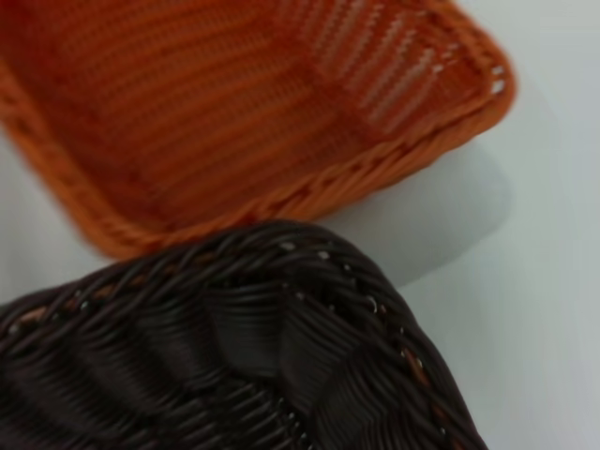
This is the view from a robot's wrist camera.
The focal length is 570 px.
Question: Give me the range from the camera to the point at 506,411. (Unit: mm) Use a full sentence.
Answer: The distance between the lens and the point at 506,411 is 272 mm.

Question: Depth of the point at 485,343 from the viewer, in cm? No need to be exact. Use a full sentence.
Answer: Measured from the camera, the point at 485,343 is 29 cm away.

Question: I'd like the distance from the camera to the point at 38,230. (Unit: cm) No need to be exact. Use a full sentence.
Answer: Measured from the camera, the point at 38,230 is 29 cm away.

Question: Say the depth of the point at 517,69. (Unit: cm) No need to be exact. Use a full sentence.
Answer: Along the camera's viewing axis, the point at 517,69 is 38 cm out.

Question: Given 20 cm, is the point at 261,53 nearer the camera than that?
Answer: No.

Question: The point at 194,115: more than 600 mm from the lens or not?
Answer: No.

